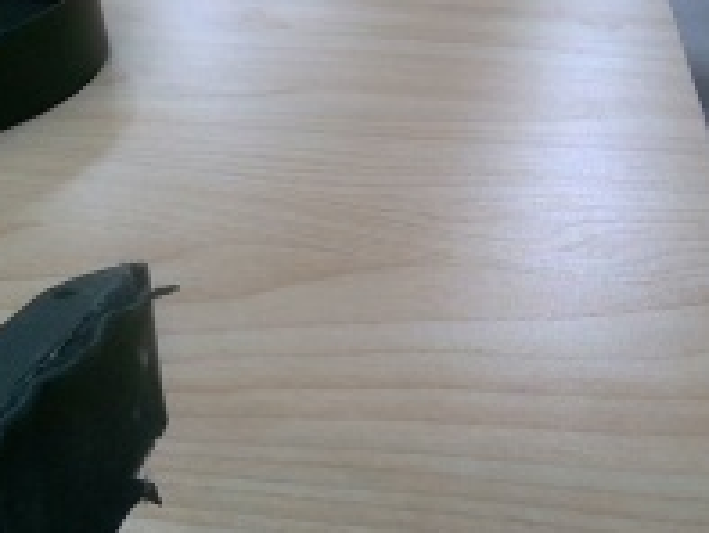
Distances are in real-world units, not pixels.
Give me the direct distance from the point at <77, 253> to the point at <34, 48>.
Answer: 3.7 inches
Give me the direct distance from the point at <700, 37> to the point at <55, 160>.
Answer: 83.9 inches
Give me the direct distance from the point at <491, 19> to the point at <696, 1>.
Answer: 87.6 inches
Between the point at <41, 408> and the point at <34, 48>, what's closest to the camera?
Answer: the point at <41, 408>
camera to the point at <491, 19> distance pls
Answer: 13.7 inches
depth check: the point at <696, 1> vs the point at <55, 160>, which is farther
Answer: the point at <696, 1>
